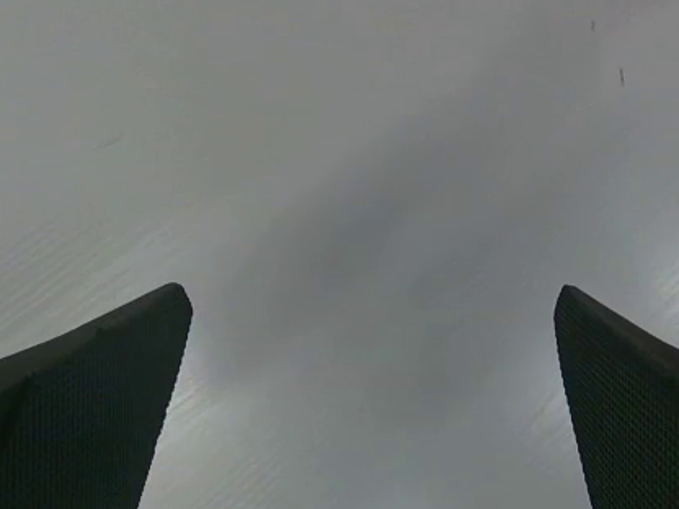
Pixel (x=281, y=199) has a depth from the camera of 35.6 centimetres.
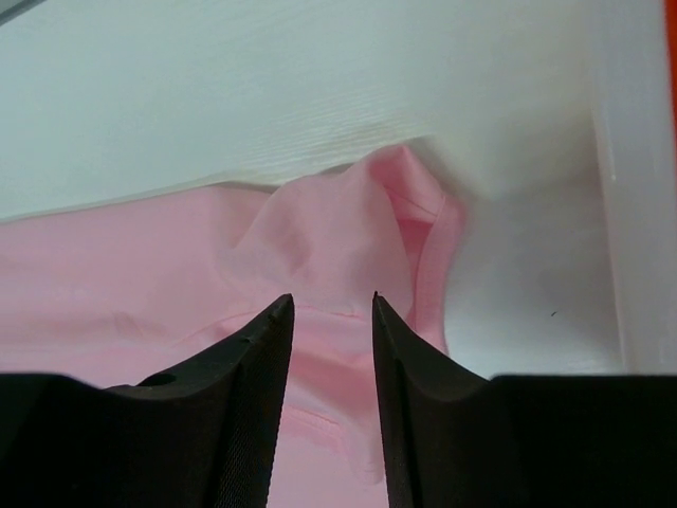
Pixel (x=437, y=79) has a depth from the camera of 19.5 centimetres.
